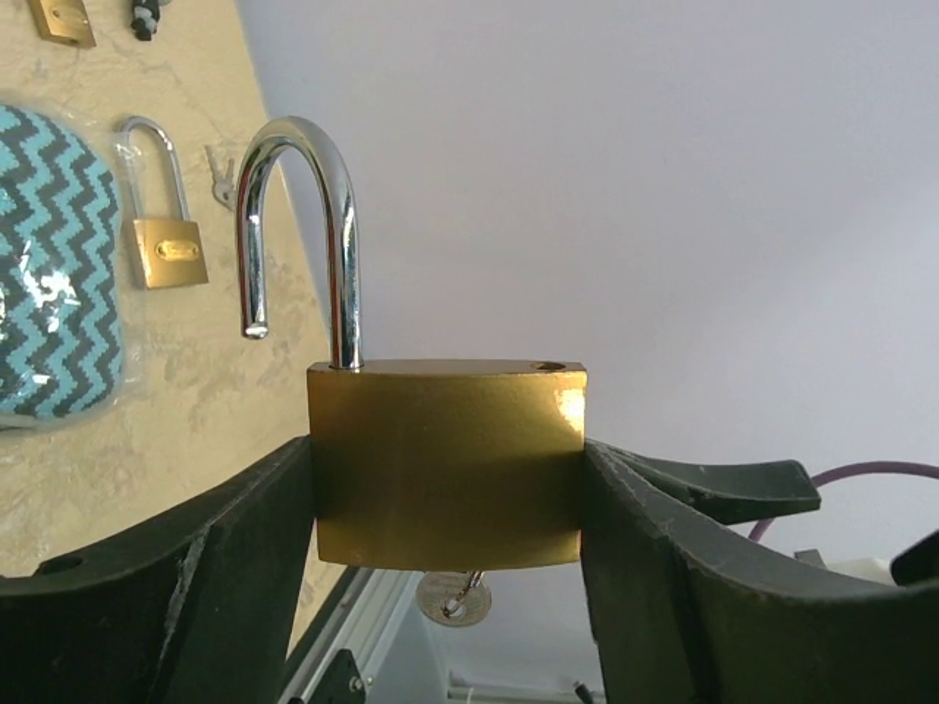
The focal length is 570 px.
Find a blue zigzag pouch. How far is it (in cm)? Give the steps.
Location: (60, 197)
Edge pixels: (62, 125), (62, 420)
Span in pixels = 420 − 125 = 295 px
True span ≈ 14.3 cm
Distance = focal length × true span / span in pixels = 570 × 14.3 / 295 = 27.6 cm
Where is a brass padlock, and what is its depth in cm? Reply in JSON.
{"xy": [448, 458], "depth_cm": 13.3}
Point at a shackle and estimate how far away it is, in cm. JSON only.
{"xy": [135, 123], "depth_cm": 38.0}
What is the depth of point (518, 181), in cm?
54.8
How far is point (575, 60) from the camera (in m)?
0.501
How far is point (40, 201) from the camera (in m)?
0.260
